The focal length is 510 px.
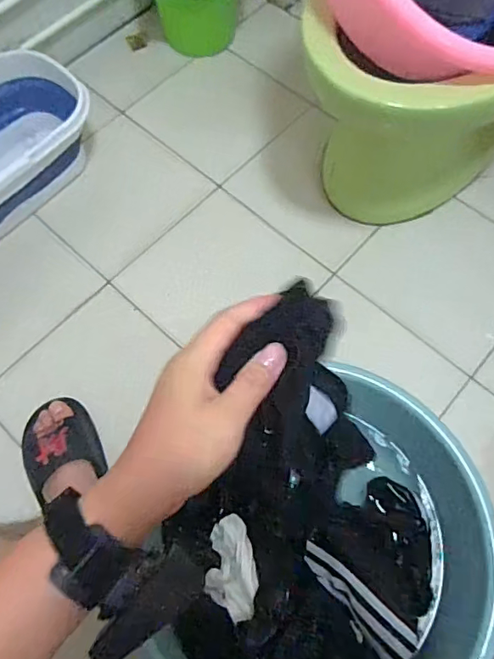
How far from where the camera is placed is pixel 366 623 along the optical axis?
634 millimetres

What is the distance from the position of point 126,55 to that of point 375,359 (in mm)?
876

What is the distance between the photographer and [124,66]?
113.8 cm

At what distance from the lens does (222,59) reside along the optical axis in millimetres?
1201

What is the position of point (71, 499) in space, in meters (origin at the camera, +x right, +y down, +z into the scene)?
(-0.101, 0.098, 0.296)

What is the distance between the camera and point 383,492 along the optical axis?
755 mm

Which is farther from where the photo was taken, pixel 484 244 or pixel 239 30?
pixel 239 30

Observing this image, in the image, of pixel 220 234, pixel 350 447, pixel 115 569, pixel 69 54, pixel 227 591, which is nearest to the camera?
pixel 115 569

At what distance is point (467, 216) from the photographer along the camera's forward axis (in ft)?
3.316

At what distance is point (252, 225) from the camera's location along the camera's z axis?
974 mm

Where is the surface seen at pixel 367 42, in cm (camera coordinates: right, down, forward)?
(15.7, -37.1, 65.7)

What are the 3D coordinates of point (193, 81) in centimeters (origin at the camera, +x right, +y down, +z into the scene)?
(-12.5, -57.7, 117.4)

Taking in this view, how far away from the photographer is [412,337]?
0.919 m

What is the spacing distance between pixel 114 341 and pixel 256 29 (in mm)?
845

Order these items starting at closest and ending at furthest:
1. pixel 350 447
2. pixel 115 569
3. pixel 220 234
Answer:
pixel 115 569 → pixel 350 447 → pixel 220 234

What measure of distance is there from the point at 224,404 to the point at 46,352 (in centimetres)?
70.0

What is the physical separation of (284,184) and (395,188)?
222 millimetres

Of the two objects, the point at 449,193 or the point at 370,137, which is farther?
the point at 449,193

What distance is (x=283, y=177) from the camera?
103.5cm

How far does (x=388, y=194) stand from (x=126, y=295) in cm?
52.6

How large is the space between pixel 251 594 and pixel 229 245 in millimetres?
590

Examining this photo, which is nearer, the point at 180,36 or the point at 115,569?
the point at 115,569

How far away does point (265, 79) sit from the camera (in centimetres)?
120.7
